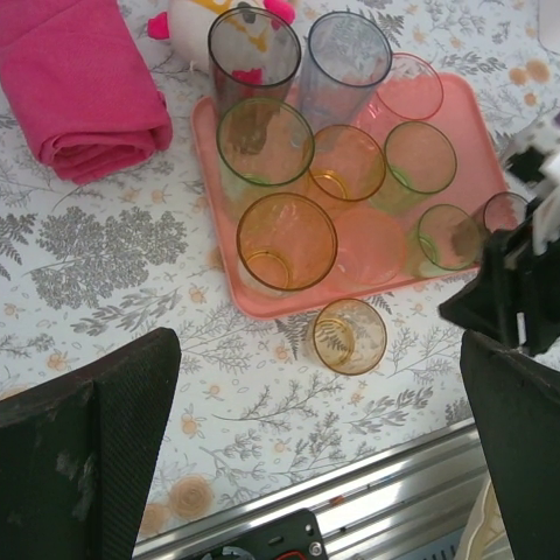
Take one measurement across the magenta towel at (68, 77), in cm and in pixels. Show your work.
Actual size ≈ 13.3 cm
Opposite edges: (11, 104), (135, 48)
Apparent size = √((135 - 11)² + (104 - 48)²) = 136 px
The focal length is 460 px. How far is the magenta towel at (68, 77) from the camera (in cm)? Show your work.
Depth = focal length · actual size / apparent size = 460 · 13.3 / 136 = 45.0 cm
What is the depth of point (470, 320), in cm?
36.7
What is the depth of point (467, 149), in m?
0.606
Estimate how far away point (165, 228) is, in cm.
48.9
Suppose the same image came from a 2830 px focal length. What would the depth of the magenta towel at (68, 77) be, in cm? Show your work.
Depth = focal length · actual size / apparent size = 2830 · 13.3 / 136 = 276.8 cm
